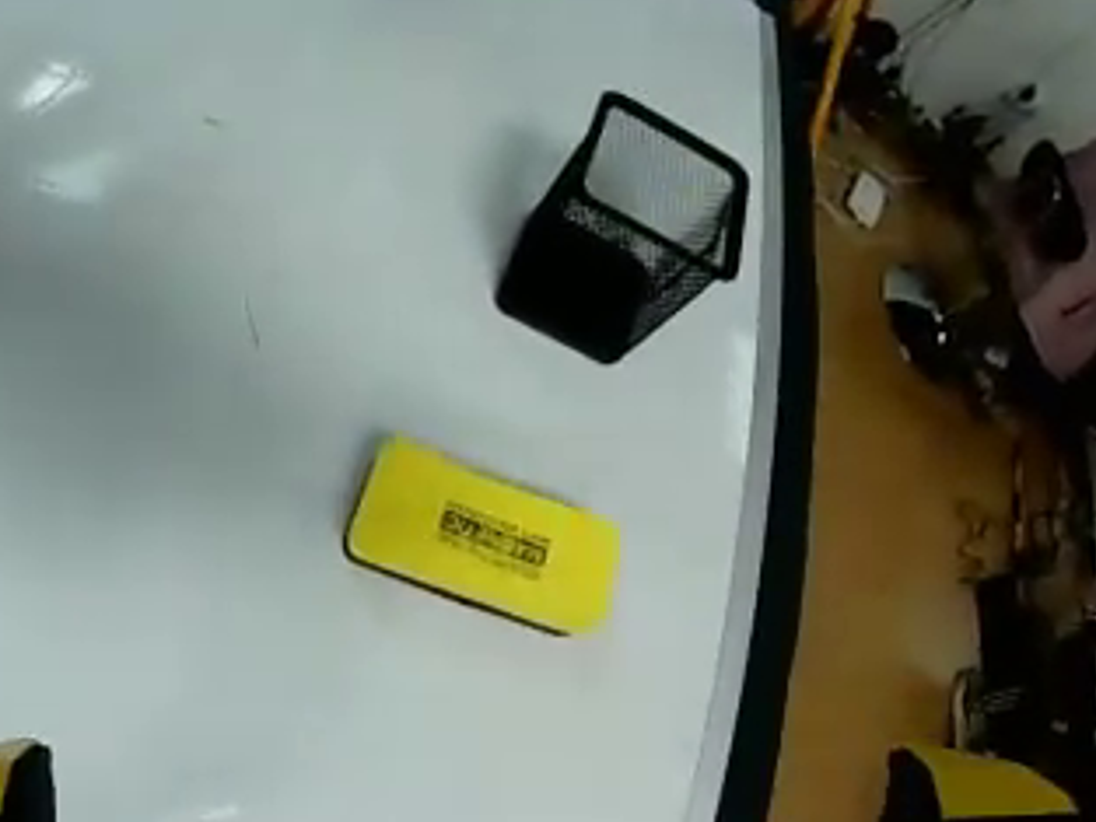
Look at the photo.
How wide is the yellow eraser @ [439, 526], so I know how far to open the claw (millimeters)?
50
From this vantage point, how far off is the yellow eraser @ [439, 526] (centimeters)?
29
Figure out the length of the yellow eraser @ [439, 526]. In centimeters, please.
11
